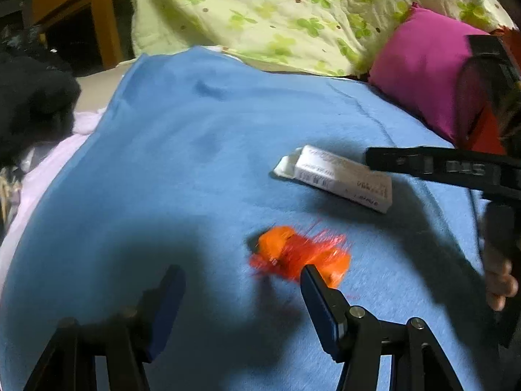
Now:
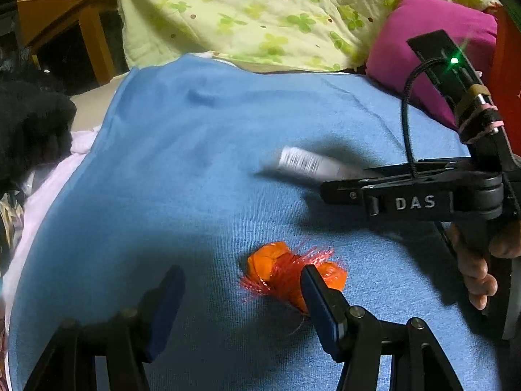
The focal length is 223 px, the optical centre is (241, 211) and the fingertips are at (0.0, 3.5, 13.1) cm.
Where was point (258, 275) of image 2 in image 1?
[268, 254]
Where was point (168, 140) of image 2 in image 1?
[176, 126]
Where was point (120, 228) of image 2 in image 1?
[123, 209]
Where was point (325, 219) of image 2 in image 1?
[331, 207]
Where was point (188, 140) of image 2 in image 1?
[196, 128]
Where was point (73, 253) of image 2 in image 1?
[72, 231]
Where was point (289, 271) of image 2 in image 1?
[298, 252]
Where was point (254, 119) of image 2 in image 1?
[261, 114]
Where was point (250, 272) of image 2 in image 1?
[259, 251]
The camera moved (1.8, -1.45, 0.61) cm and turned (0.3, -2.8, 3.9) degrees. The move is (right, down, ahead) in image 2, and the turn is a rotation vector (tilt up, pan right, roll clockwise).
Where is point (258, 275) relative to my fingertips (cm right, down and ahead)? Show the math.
Same point in image 1: (268, 254)
Lens distortion: small
Corrected for the turn = (268, 254) rotated by (-0.3, 2.8, -3.9) degrees = (282, 253)
Parallax in x = 282 − 258 = 24 px
Pixels from centre = 282 − 241 = 41 px
Depth = (focal length × move right − pixels from centre × move ahead) ÷ parallax = (223 × 1.8 − 41 × 0.61) ÷ 24 = (401.4 − 25.01) ÷ 24 = 376.39 ÷ 24 = 15.7 cm
Right of the camera ≈ 1.3 cm
Down from the camera ≈ 4.7 cm
Offset = (right, down, depth) − fingertips = (1.3, 4.7, 15.7) − (0.0, 3.5, 13.1) = (1.3, 1.2, 2.6) cm
Between the fingers? no
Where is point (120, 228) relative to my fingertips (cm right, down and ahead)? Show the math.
Same point in image 1: (123, 209)
Lens distortion: too large to triangulate
Estimated depth ≈ 21.7 cm
Right of the camera ≈ -13.2 cm
Down from the camera ≈ 1.9 cm
Offset = (right, down, depth) − fingertips = (-13.2, 1.9, 21.7) − (0.0, 3.5, 13.1) = (-13.2, -1.6, 8.6) cm
Between the fingers? no
